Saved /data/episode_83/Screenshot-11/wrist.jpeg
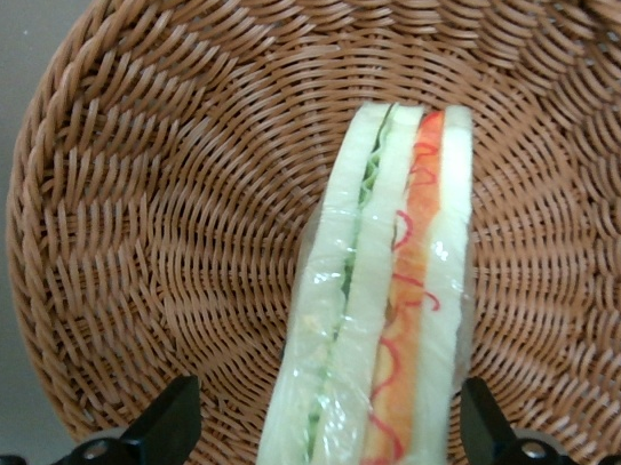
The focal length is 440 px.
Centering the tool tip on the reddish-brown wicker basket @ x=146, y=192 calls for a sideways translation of 9.6 cm left.
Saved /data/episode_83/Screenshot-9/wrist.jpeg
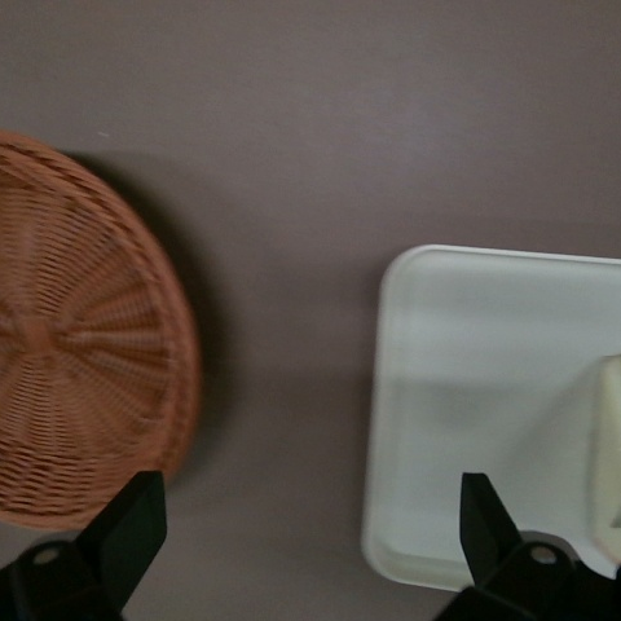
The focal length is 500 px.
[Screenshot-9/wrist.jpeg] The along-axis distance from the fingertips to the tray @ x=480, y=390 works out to 18.9 cm.
